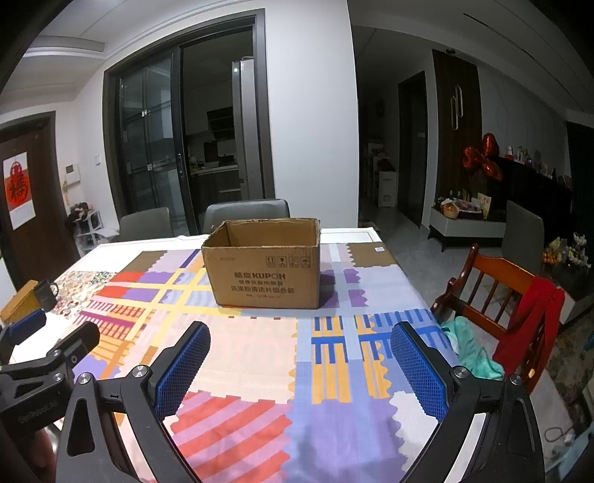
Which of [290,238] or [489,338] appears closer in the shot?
[290,238]

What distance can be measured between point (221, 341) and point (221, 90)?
12.569 ft

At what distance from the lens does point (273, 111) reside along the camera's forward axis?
4.212 feet

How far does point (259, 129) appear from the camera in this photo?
1.384 m

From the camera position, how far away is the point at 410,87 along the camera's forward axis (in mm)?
2308

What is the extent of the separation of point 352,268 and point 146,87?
6.949 ft

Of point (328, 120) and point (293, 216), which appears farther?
point (293, 216)

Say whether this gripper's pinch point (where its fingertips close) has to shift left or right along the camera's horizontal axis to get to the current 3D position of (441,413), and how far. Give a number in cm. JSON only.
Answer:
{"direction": "right", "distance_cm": 4.8}

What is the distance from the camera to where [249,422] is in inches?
10.02

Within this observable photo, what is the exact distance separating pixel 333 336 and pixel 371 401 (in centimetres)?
14.9

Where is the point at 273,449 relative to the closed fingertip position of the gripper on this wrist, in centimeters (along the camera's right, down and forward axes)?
(-3.6, 21.6, 8.9)

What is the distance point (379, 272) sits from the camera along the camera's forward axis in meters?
0.581

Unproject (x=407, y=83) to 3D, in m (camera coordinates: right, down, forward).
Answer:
(1.509, -2.421, 2.283)

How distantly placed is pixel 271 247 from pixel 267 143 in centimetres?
124.3

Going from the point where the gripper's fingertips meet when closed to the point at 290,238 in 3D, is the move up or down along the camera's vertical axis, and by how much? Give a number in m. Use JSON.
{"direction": "up", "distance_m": 0.077}

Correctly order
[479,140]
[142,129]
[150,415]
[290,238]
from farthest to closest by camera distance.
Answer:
1. [479,140]
2. [142,129]
3. [290,238]
4. [150,415]

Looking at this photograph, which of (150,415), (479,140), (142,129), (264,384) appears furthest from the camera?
(479,140)

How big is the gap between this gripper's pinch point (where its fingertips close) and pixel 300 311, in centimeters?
35.0

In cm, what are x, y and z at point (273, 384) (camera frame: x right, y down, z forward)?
(-4.2, 20.0, 31.6)

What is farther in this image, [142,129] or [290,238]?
[142,129]

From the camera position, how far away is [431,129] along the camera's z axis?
6.655 ft

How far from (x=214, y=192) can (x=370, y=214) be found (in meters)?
2.491

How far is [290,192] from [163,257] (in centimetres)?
102.7

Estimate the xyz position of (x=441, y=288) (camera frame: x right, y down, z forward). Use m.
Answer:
(1.145, 0.263, 1.598)

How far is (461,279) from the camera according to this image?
551 mm

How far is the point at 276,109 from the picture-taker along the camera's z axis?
50.28 inches

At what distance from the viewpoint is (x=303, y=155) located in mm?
1427
